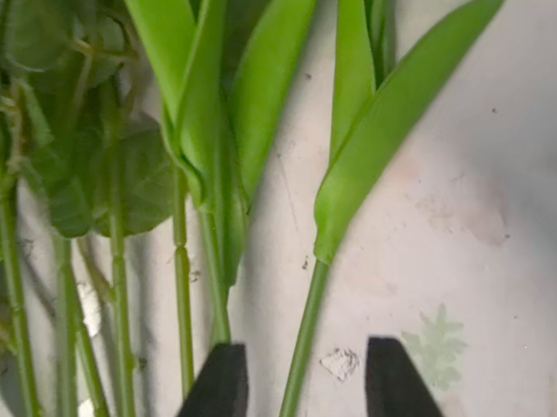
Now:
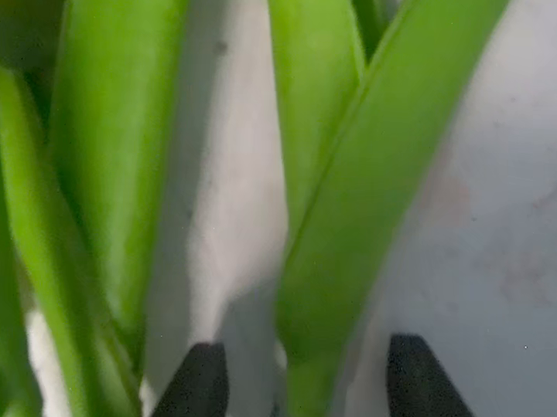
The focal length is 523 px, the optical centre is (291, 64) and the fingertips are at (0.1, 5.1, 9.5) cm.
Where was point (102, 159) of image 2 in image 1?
[250, 113]
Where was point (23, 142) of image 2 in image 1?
[222, 99]
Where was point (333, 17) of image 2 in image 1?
[363, 67]
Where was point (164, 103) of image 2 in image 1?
[284, 91]
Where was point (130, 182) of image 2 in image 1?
[261, 125]
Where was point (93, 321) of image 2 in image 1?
[234, 186]
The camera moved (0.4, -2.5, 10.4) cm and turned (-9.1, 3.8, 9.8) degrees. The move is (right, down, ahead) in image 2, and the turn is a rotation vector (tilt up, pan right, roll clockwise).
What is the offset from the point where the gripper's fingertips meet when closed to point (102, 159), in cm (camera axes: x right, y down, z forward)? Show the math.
In image 1: (250, 113)
Lens distortion: small
Without the rotation = (250, 113) rotated by (9.1, -3.8, -9.8) degrees = (217, 39)
Shift in y = 39 - 159 = -120 px
Pixels from centre = 39 - 64 = -25 px
Depth = (focal length * move down - pixels from centre * move ahead) / shift = (523 * (-2.5) - (-25) * 10.4) / (-120) = (-1307.5 - (-260)) / (-120) = -1047.5 / (-120) = 8.7 cm
Right of the camera = (x - centre x) * depth / focal length = (102 - 291) * 8.7 / 523 = -3.1 cm
Down from the camera = (y - centre y) * depth / focal length = (159 - 64) * 8.7 / 523 = 1.6 cm
From the fingertips = (right, down, depth) - fingertips = (-3.1, 1.6, 8.7) - (0.1, 5.1, 9.5) = (-3.2, -3.5, -0.8) cm
If I closed now, would that point be between the fingertips? no
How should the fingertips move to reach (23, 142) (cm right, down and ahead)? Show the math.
In image 1: (222, 99)
Lens distortion: small
Without the rotation = (222, 99) rotated by (9.1, -3.8, -9.8) degrees = (186, 30)
Shift in x = 186 - 23 = 163 px
Pixels from centre = 186 - 291 = -105 px
Depth = (focal length * move right - pixels from centre * move ahead) / shift = (523 * 0.4 - (-105) * 10.4) / 163 = (209.2 - (-1092)) / 163 = 1301.2 / 163 = 8.0 cm
Right of the camera = (x - centre x) * depth / focal length = (23 - 291) * 8.0 / 523 = -4.1 cm
Down from the camera = (y - centre y) * depth / focal length = (142 - 64) * 8.0 / 523 = 1.2 cm
From the fingertips = (right, down, depth) - fingertips = (-4.1, 1.2, 8.0) - (0.1, 5.1, 9.5) = (-4.2, -3.9, -1.5) cm
If I closed now, would that point be between the fingertips? no
